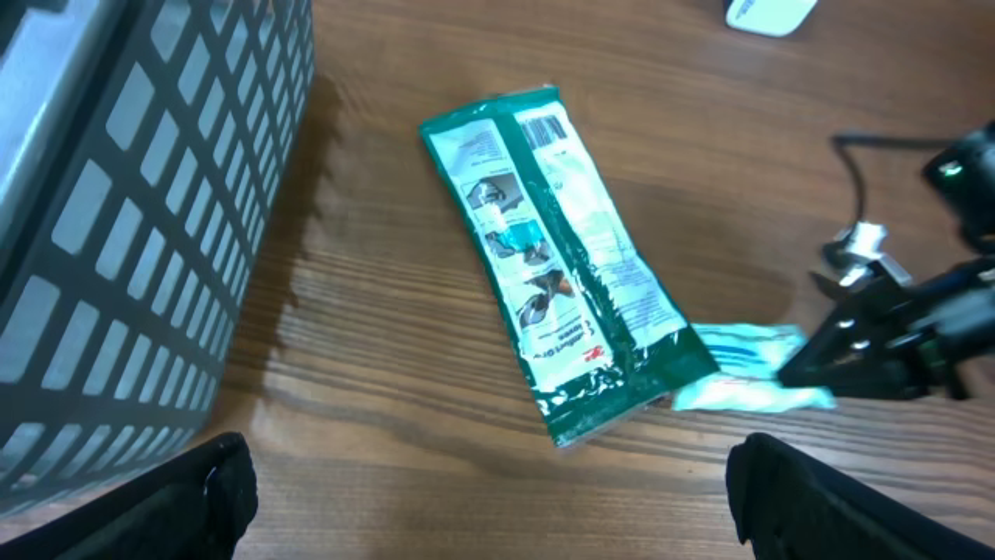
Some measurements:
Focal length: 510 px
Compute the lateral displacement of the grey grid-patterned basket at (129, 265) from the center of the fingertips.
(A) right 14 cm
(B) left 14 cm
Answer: (B) left 14 cm
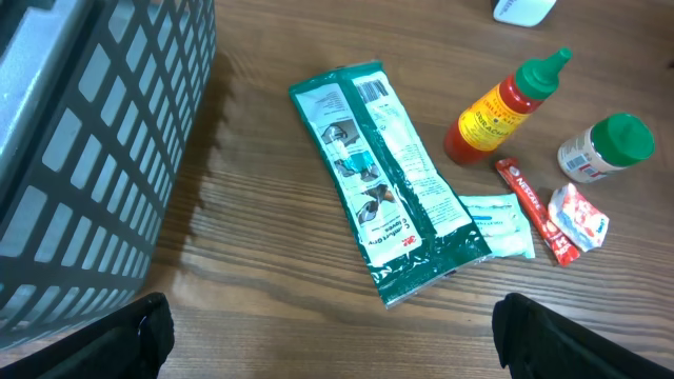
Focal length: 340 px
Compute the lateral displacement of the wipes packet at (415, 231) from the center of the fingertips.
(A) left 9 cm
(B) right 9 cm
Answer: (B) right 9 cm
